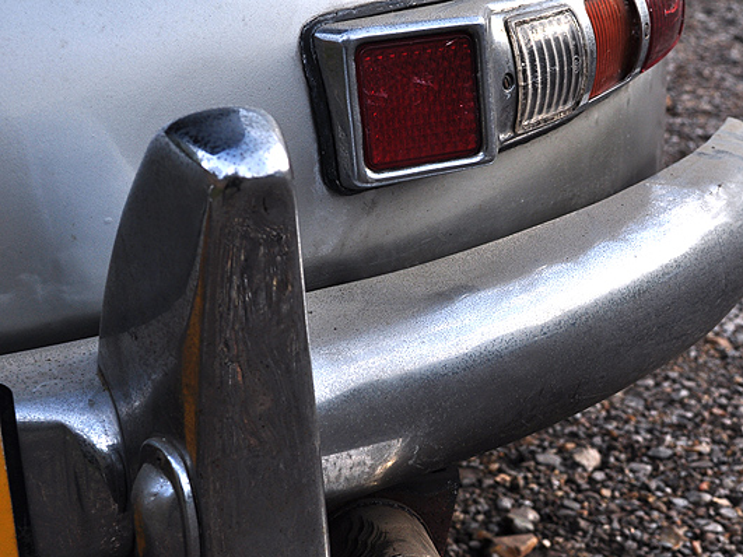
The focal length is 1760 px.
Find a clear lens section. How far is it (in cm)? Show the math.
Location: (547, 67)
Edges: (542, 125), (554, 13)
Size in the image = sqrt((554 - 542)^2 + (125 - 13)^2) = 113 px
Real size ≈ 6.2 cm
Distance = focal length * real size / size in the image = 1760 * 6.2 / 113 = 96.6 cm
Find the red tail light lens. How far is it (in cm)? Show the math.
Location: (419, 101)
Edges: (405, 167), (431, 37)
Size in the image = sqrt((431 - 405)^2 + (167 - 37)^2) = 133 px
Real size ≈ 6.8 cm
Distance = focal length * real size / size in the image = 1760 * 6.8 / 133 = 90.0 cm
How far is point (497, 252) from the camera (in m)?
0.983
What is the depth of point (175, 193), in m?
0.770
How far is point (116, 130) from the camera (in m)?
0.849
